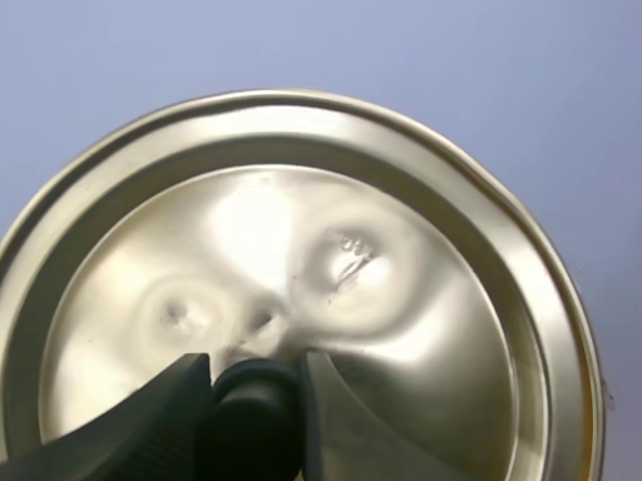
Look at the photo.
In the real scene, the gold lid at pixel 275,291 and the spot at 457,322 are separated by 5.5cm, point to point.
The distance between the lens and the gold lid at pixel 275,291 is 14.6cm.
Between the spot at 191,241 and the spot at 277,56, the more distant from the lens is the spot at 277,56.
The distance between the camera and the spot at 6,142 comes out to 25.9cm.
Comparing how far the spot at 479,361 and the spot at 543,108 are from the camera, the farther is the spot at 543,108.
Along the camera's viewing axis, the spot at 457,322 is 14.5cm out.
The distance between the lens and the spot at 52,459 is 7.1cm.
